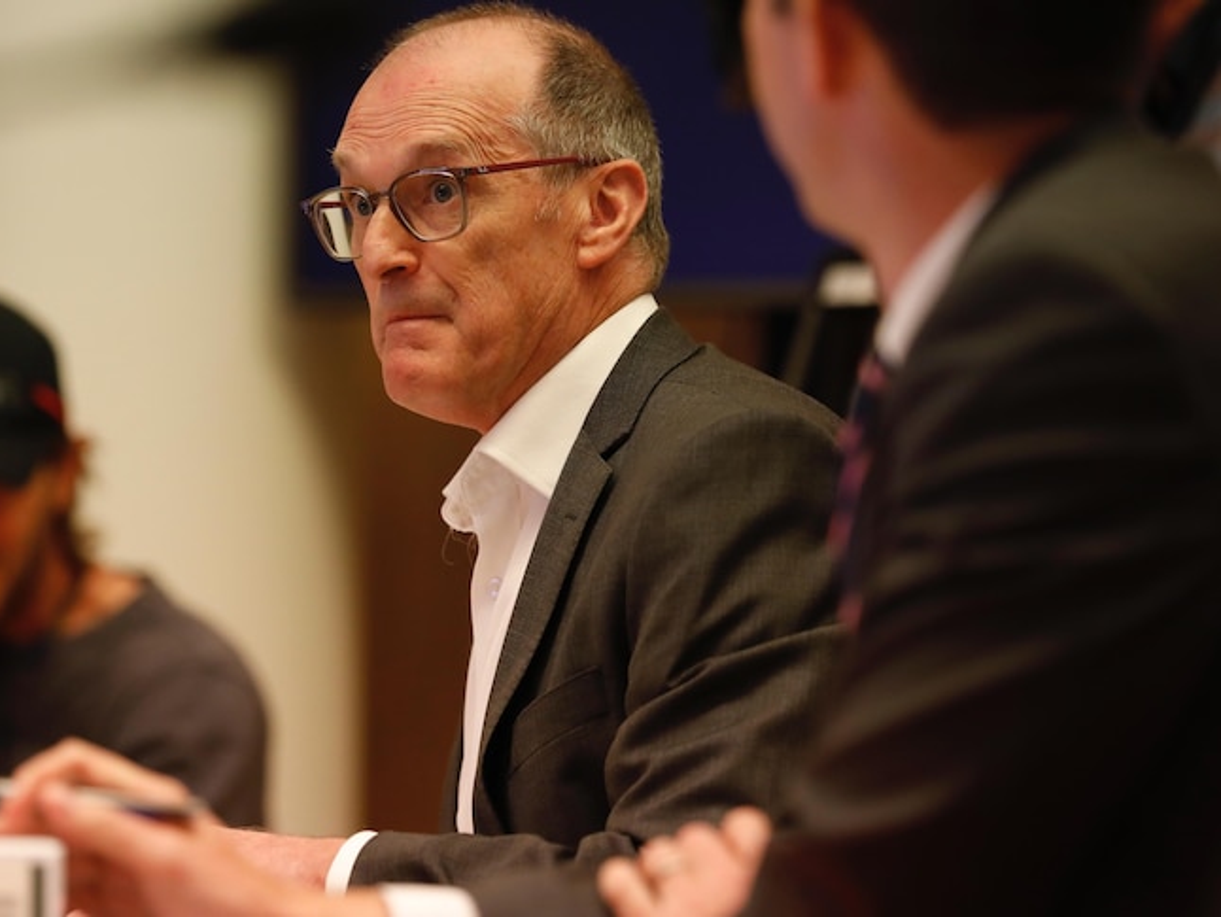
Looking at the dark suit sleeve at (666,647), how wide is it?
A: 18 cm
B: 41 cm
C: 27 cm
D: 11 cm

A: 18 cm

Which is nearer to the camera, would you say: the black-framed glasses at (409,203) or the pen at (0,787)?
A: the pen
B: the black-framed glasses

A: the pen

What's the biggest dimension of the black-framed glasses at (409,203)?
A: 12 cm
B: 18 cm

B: 18 cm

